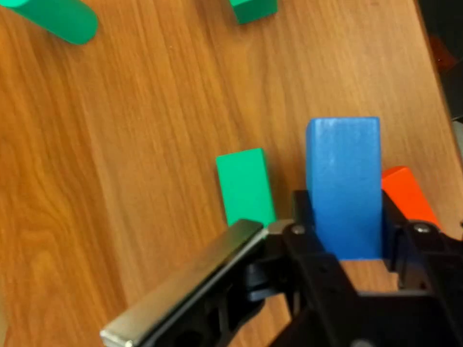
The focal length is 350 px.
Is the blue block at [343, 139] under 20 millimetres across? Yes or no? No
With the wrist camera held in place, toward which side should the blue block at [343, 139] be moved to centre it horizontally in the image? left
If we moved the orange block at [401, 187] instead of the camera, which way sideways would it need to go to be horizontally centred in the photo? left
